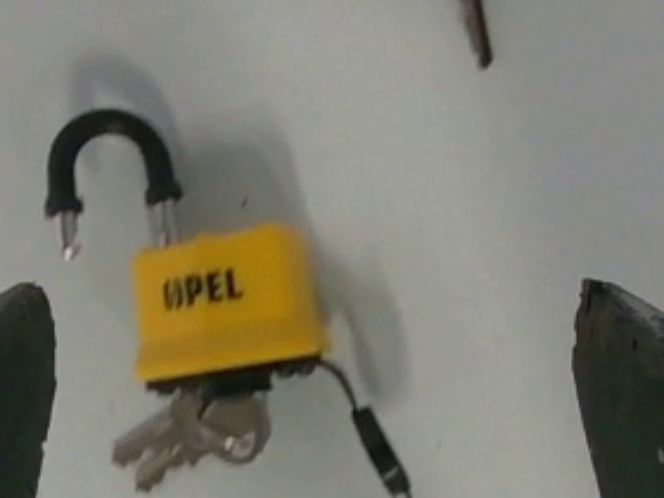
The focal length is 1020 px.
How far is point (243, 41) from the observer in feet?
0.92

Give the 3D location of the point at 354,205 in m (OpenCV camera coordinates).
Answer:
(0.006, -0.012, 0.274)

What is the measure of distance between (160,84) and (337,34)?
5.3cm

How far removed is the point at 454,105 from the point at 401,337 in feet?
0.21

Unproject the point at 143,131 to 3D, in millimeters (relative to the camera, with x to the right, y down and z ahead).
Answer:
(-51, -32, 275)

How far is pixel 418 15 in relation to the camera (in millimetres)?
270

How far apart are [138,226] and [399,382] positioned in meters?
0.09

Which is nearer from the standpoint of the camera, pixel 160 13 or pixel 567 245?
pixel 567 245

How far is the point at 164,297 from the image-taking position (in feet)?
0.85

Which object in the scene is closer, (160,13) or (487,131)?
(487,131)

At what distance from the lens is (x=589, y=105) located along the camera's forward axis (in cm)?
26.0

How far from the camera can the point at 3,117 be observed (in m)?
0.30

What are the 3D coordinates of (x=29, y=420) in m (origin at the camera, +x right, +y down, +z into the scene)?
(-0.040, 0.023, 0.135)

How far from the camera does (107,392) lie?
11.47 inches

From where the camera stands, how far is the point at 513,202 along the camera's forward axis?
0.27 m

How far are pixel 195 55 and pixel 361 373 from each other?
0.326 ft

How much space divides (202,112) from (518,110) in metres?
0.09

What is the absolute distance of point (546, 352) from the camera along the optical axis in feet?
0.86

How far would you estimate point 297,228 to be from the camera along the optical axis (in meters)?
0.28

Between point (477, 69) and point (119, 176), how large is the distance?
0.10 metres
